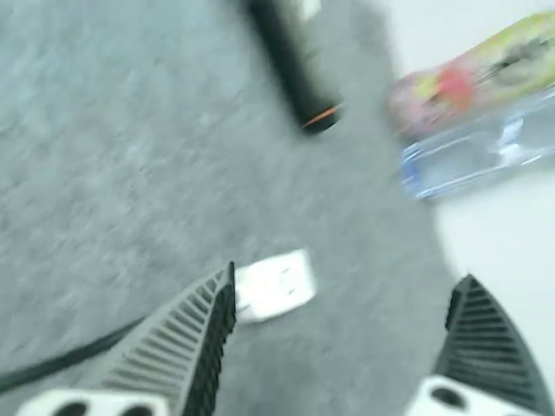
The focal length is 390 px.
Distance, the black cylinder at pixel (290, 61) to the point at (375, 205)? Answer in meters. 0.156 metres
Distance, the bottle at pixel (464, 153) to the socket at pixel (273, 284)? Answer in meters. 0.305 metres
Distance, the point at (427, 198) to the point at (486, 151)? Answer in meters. 0.087 metres
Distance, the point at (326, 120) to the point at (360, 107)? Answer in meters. 0.126 metres
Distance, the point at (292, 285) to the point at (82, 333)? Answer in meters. 0.108 metres
